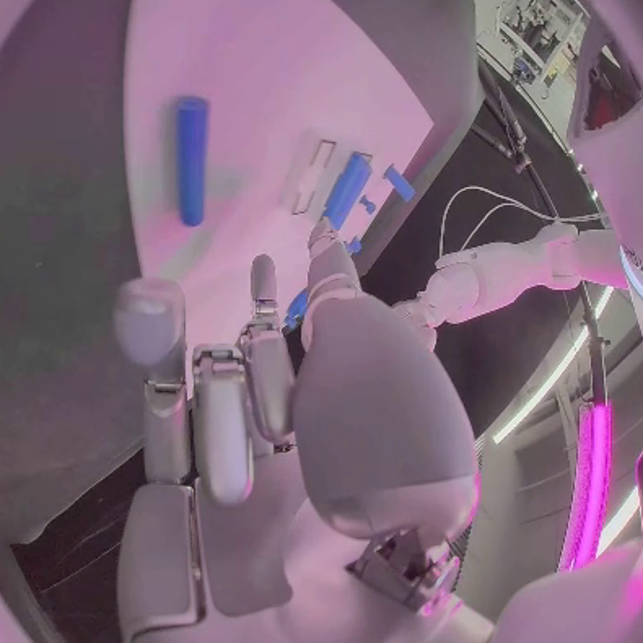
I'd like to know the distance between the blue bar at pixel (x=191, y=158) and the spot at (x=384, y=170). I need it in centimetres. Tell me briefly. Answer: roughly 25.9 cm
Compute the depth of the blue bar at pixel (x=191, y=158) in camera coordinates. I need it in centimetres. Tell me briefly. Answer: Roughly 6.9 cm from the viewpoint.
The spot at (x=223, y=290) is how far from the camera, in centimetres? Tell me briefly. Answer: Roughly 18.4 cm from the viewpoint.
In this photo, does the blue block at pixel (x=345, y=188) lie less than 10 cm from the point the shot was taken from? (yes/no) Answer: No.
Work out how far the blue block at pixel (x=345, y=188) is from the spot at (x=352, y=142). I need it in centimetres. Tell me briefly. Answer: Approximately 3.9 cm.
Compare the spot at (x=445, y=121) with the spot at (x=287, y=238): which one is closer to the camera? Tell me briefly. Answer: It's the spot at (x=287, y=238).
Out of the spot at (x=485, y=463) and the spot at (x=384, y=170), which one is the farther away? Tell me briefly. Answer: The spot at (x=485, y=463) is the farther one.
